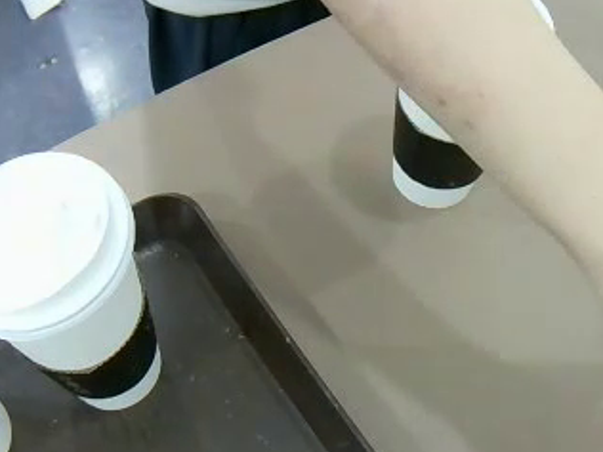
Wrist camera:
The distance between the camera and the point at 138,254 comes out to 46.9 cm.
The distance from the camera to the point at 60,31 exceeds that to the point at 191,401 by 136.1 cm.
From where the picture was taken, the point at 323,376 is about 43.4 cm away.
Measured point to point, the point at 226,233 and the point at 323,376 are 12.3 cm apart.
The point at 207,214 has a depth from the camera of 48.9 cm.
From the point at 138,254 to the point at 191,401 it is 11.1 cm.
